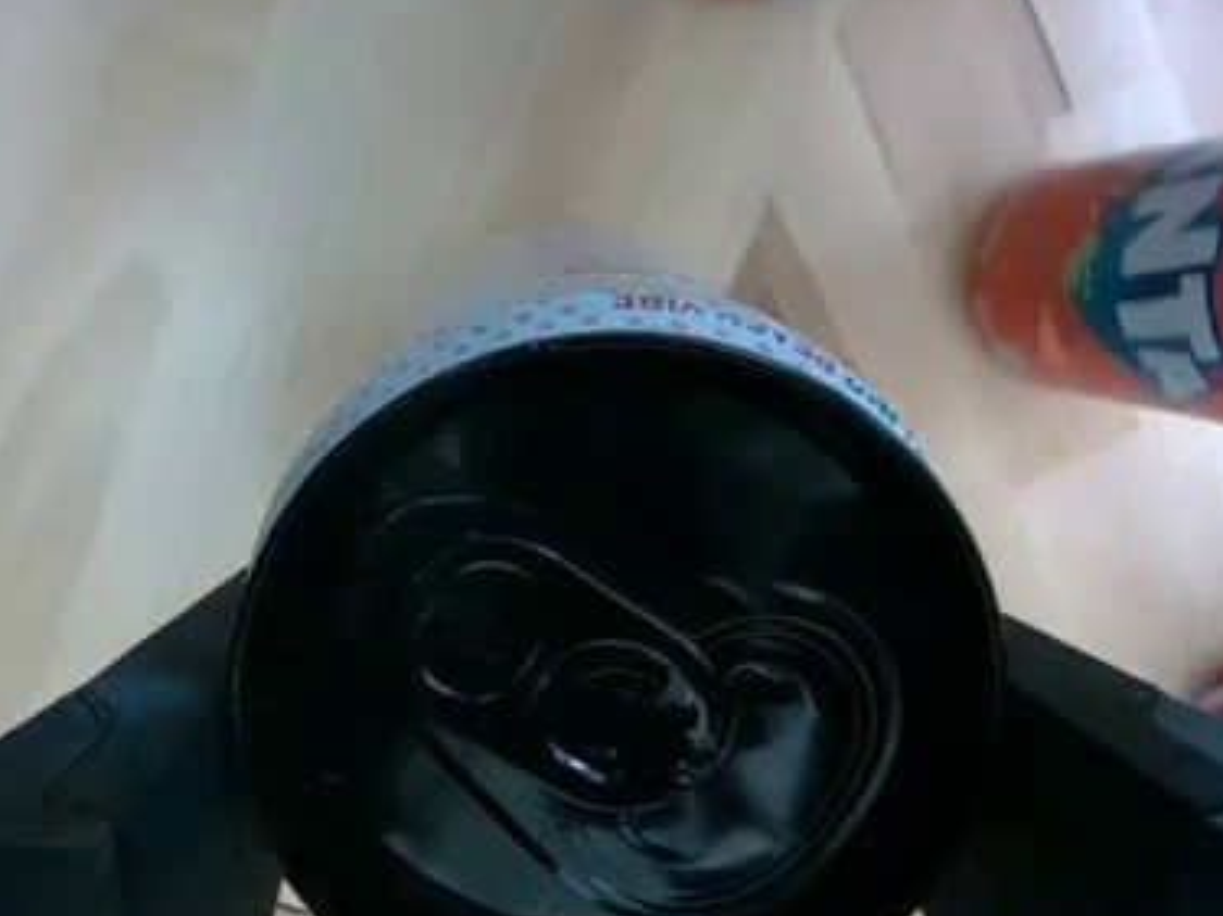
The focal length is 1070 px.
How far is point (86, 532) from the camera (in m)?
0.260
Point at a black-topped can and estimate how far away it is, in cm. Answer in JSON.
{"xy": [618, 640], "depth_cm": 7.8}
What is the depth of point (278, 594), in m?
0.076
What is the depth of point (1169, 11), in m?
0.302
